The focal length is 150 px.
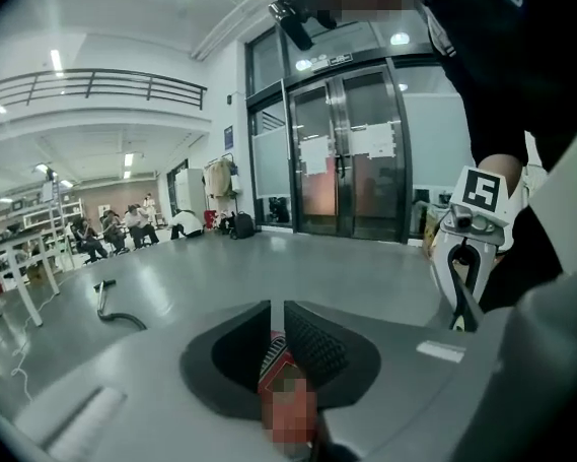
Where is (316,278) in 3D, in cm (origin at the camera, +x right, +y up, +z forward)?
(25.5, -42.5, 133.1)

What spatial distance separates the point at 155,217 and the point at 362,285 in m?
8.882

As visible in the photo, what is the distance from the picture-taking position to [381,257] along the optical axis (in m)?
1.590

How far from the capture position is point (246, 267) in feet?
5.159

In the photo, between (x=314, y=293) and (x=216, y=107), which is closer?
(x=314, y=293)

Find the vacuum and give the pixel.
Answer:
(101, 302)

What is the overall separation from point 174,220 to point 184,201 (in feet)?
3.448

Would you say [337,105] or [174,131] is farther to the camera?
[174,131]

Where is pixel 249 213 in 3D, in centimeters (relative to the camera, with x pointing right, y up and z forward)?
(-79.7, 35.9, 309.3)

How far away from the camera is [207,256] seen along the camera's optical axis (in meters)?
1.902

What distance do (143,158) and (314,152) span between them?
530.3 centimetres

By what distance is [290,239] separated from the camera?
249.6cm

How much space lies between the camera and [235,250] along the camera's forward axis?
83.07 inches

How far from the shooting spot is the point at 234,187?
2.527m

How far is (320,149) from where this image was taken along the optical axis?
2.180 meters

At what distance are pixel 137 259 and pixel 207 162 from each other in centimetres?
275.4

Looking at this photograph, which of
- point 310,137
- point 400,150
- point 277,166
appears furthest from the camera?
point 277,166

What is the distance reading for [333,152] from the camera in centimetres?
209.6
